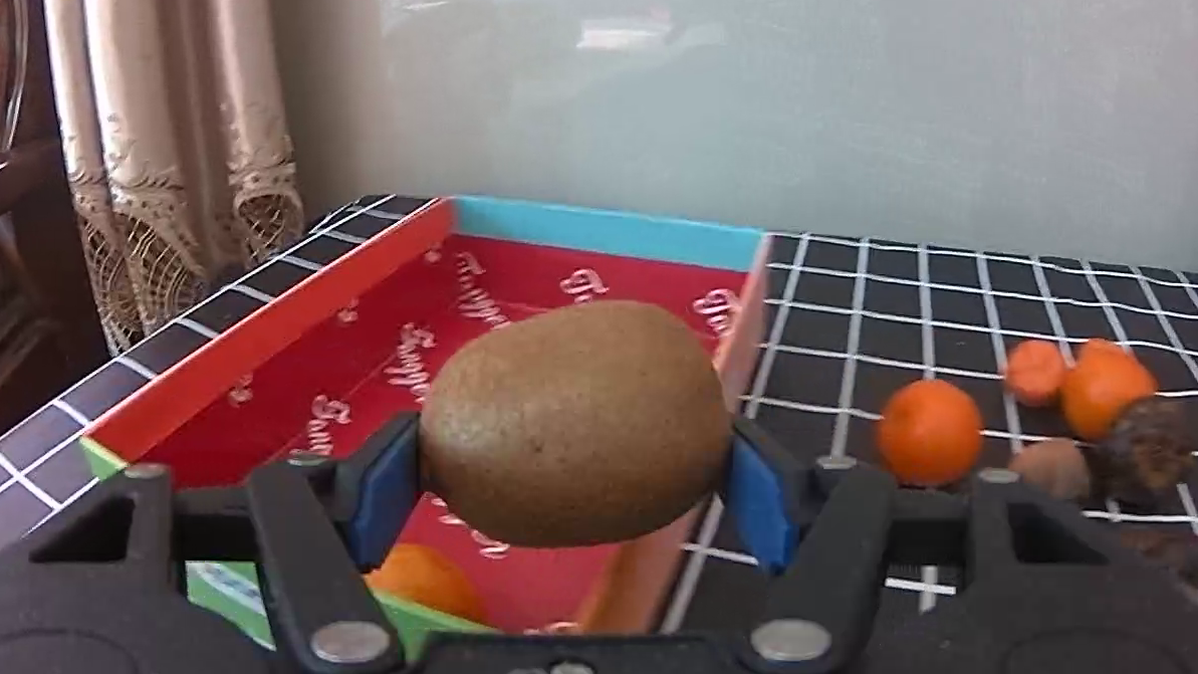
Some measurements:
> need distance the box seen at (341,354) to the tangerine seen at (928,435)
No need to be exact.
0.24 metres
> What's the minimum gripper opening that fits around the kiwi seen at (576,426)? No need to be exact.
0.05 metres
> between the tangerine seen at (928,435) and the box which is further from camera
The box
